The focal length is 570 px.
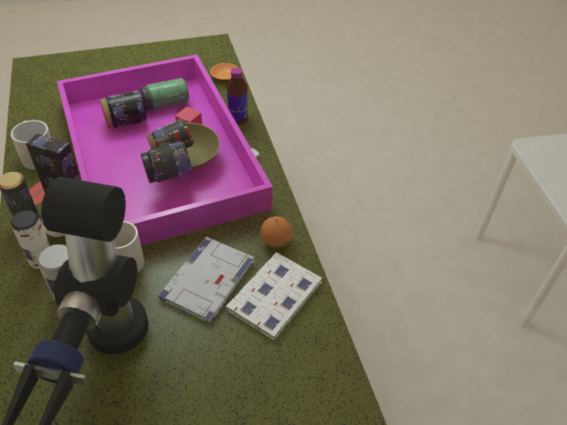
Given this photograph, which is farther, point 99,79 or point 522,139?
point 522,139

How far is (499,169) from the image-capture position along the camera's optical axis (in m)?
2.420

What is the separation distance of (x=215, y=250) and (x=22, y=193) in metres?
0.433

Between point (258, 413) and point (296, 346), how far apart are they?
152 mm

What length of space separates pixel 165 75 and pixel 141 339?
2.854ft

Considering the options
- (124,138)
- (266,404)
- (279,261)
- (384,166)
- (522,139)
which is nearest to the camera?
(266,404)

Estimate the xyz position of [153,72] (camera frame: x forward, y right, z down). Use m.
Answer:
(1.655, -0.378, -0.405)

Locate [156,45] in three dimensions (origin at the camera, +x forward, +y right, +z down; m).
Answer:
(1.854, -0.413, -0.541)

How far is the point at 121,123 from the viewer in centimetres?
152.0

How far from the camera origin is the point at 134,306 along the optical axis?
1.122 metres

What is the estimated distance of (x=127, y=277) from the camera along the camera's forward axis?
3.272 ft

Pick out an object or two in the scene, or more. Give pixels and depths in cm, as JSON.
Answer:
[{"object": "jar", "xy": [166, 162], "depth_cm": 129.4}, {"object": "book", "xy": [207, 279], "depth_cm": 119.7}]

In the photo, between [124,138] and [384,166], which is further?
[384,166]

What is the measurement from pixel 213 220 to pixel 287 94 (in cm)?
156.3

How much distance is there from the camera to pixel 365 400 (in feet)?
3.406

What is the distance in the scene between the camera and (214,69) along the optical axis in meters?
1.743

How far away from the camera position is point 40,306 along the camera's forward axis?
45.56 inches

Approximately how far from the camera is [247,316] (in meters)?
1.137
